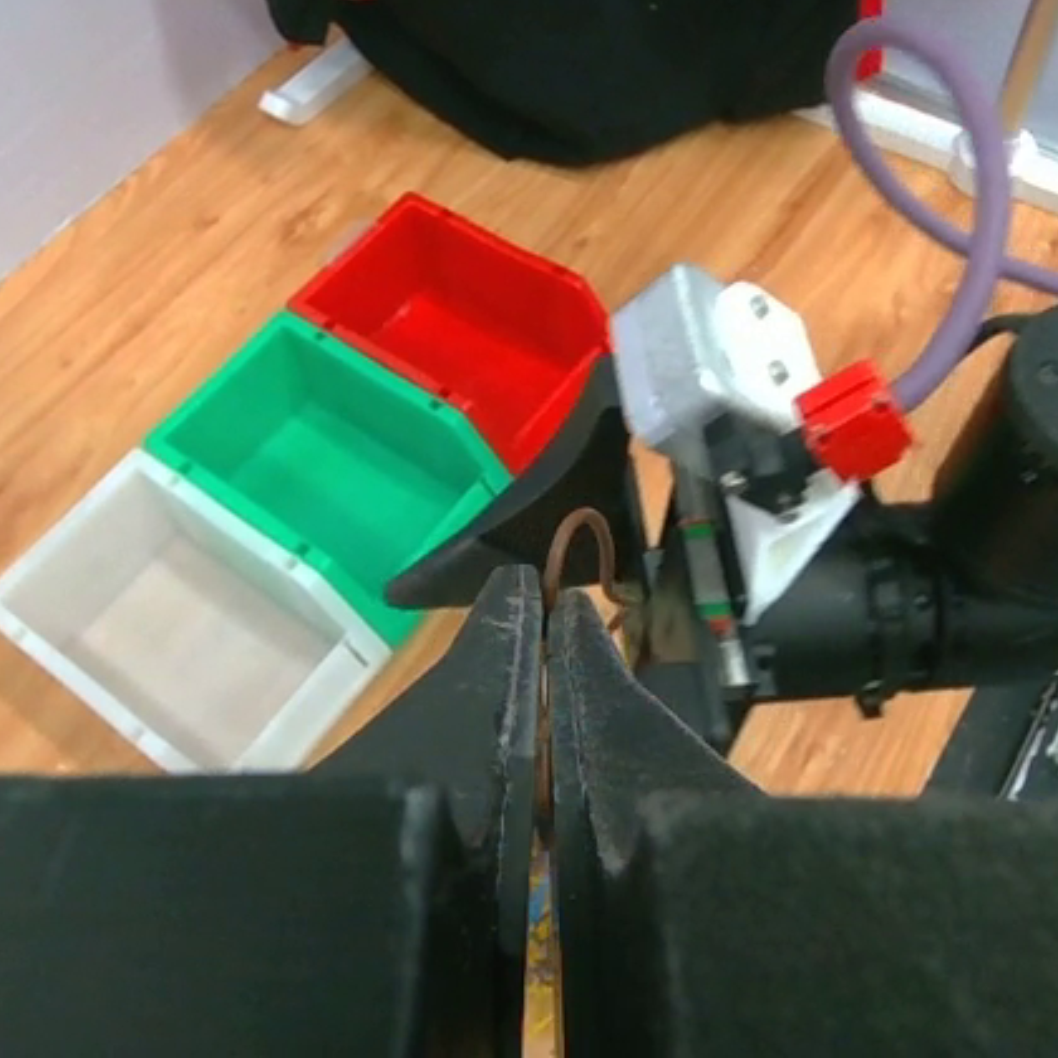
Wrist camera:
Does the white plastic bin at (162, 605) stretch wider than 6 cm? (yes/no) yes
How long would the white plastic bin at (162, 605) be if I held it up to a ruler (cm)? 18.4 cm, roughly.
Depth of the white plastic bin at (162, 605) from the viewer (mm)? 646 mm, roughly.
